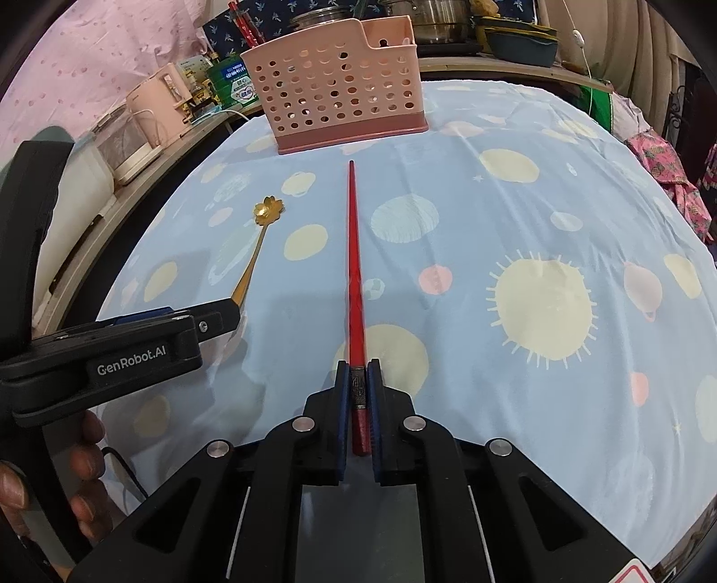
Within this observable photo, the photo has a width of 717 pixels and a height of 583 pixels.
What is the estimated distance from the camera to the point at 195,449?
0.393 ft

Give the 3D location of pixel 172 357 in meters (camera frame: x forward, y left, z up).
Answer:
(0.091, 0.075, -0.022)

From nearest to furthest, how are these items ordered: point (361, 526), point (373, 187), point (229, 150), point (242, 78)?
point (361, 526)
point (373, 187)
point (229, 150)
point (242, 78)

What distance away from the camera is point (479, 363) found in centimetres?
11.6

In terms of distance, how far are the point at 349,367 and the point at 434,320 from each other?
49 millimetres

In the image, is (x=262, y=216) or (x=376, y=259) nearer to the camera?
(x=376, y=259)

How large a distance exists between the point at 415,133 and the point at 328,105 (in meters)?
0.099

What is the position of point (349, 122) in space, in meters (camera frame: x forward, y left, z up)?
(0.262, 0.012, 0.198)

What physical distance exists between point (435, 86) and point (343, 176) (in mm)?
352

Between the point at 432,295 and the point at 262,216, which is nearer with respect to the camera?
the point at 432,295

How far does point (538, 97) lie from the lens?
31.1 centimetres

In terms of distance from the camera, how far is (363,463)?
0.103 m

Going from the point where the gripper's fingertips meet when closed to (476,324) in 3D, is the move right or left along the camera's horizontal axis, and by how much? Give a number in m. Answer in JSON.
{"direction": "right", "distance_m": 0.056}

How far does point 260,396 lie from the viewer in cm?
13.2

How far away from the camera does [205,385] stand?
0.468ft

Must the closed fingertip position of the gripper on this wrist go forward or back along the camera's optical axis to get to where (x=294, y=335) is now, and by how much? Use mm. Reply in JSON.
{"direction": "forward", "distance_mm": 19}

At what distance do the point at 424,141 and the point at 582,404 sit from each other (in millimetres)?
256

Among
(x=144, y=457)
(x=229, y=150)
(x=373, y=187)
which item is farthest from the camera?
(x=229, y=150)

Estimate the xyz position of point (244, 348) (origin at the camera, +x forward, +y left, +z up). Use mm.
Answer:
(151, 68, -27)

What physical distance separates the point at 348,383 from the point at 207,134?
714 mm

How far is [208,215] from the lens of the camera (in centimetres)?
26.0

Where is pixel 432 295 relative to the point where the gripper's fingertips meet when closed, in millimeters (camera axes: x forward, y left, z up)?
(13, -37, 40)

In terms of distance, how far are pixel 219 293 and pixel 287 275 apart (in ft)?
0.185

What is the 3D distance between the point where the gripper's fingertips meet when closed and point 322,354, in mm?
24

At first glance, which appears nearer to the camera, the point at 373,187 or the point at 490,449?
the point at 490,449

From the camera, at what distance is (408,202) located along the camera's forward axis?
18.9 cm

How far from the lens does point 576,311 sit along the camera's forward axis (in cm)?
11.5
